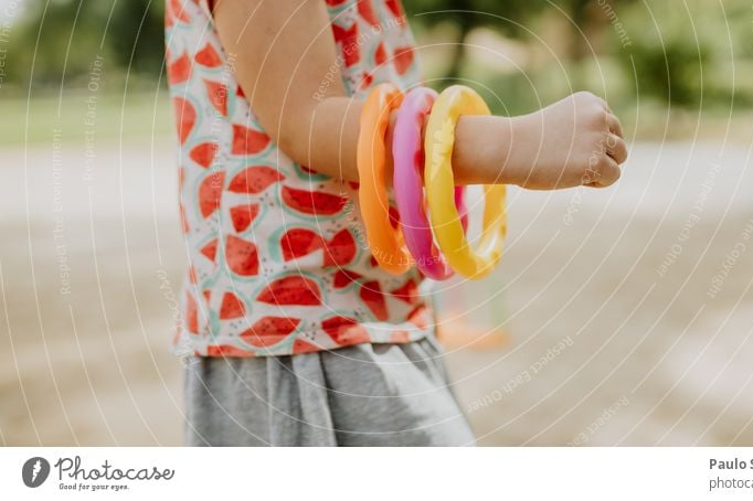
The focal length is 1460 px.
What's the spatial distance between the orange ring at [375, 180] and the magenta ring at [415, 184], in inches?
Approximately 1.0 inches.
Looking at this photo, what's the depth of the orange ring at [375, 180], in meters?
I'd say 0.954 meters.
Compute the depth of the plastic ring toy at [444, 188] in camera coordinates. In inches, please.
I'd say 37.1 inches.
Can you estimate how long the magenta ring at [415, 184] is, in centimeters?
I'd guess 12.2 centimeters.
